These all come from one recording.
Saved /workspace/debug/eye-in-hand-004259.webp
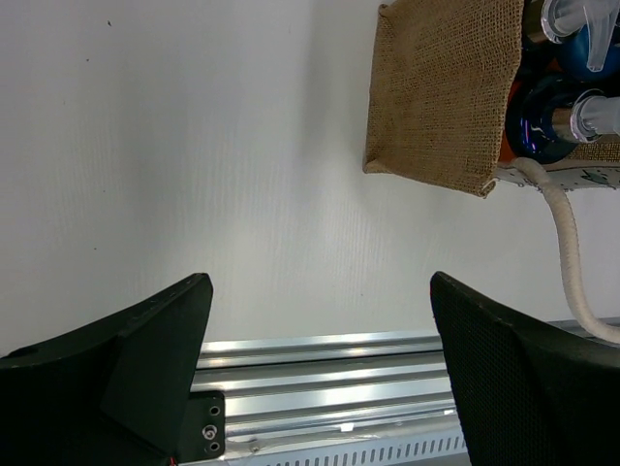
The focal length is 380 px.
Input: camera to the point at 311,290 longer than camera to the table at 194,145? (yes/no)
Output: yes
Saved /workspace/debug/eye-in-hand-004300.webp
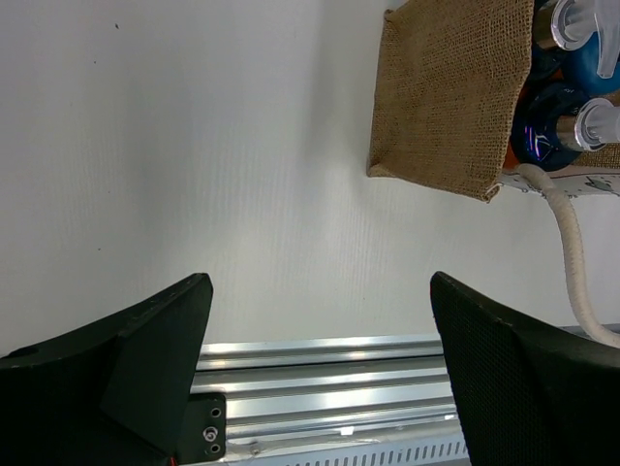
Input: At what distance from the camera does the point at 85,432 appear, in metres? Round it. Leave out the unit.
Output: 0.07
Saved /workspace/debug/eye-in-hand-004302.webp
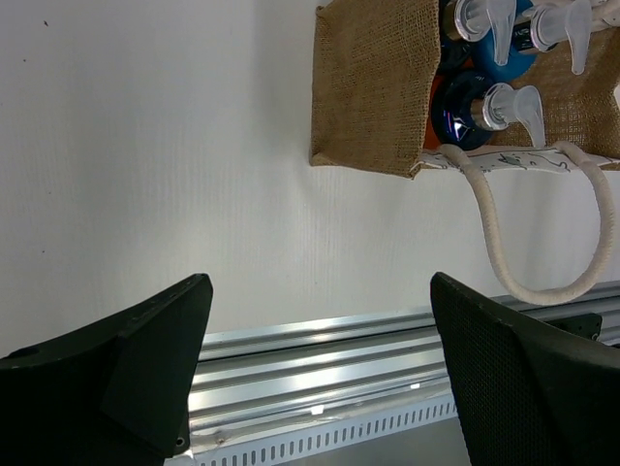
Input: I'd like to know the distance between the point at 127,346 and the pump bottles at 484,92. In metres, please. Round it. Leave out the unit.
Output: 0.24
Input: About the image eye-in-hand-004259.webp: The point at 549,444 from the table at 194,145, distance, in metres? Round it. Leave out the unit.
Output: 0.30
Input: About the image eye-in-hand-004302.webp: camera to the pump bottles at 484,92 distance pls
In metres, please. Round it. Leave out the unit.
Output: 0.24
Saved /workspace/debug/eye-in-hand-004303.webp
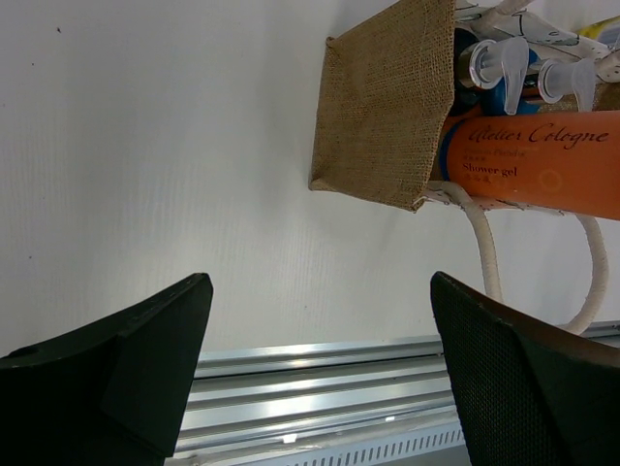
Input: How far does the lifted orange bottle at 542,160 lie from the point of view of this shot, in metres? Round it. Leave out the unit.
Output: 0.20
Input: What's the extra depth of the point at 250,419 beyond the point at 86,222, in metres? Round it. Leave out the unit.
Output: 0.09
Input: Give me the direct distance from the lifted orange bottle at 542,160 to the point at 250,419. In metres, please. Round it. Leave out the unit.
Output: 0.35
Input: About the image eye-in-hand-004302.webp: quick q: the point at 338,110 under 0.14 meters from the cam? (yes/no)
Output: no
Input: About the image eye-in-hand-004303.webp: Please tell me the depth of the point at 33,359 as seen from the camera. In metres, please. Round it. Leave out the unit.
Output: 0.07
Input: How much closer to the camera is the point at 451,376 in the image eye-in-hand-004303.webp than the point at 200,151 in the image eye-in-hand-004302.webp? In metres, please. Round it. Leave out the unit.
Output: 0.20
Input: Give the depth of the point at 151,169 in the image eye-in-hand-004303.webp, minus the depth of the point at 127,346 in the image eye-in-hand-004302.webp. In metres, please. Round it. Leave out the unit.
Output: 0.22
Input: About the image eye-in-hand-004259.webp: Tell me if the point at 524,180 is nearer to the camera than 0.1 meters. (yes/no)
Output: no
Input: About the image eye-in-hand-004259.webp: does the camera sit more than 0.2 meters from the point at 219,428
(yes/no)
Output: yes
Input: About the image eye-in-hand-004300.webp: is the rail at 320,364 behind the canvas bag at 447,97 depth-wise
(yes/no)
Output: yes
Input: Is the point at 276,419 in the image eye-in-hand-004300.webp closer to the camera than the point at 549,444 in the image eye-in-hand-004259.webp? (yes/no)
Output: no
